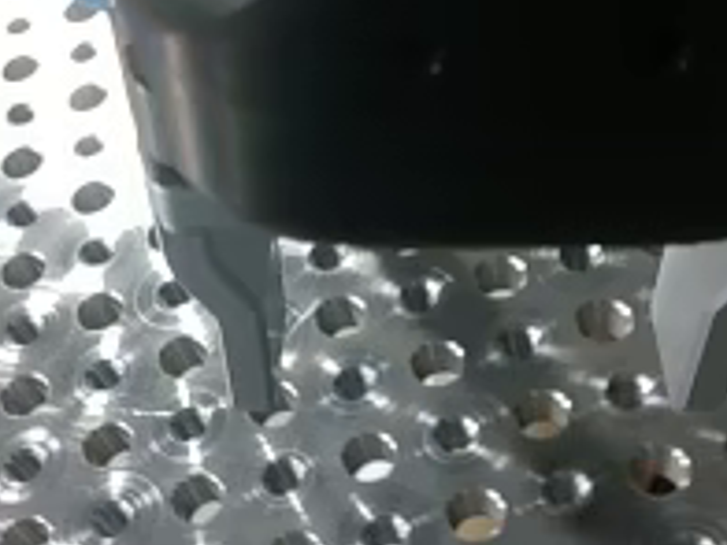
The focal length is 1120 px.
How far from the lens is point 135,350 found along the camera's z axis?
199mm

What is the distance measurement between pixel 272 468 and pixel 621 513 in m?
0.055

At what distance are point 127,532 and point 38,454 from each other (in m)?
0.024

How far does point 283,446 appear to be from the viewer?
0.182 meters

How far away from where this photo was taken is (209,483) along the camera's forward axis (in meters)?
0.181

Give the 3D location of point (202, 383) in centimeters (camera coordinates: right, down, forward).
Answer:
(-2.8, 1.9, 19.3)

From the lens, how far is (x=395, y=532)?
17.0 cm

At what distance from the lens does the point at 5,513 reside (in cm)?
18.4

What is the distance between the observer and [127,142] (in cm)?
23.0

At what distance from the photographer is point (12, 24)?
0.850ft

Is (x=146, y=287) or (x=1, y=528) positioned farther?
(x=146, y=287)

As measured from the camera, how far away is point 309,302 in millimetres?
198

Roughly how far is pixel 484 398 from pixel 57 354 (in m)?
0.077

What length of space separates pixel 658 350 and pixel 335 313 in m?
0.056

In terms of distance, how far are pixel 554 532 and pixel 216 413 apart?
6.0 centimetres

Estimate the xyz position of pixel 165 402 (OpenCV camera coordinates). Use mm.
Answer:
(-34, 22, 192)

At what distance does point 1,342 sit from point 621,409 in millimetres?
111

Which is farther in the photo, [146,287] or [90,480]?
[146,287]

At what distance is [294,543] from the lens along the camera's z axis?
0.172 meters

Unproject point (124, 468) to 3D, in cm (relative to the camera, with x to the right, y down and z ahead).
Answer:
(-3.9, 3.2, 18.5)
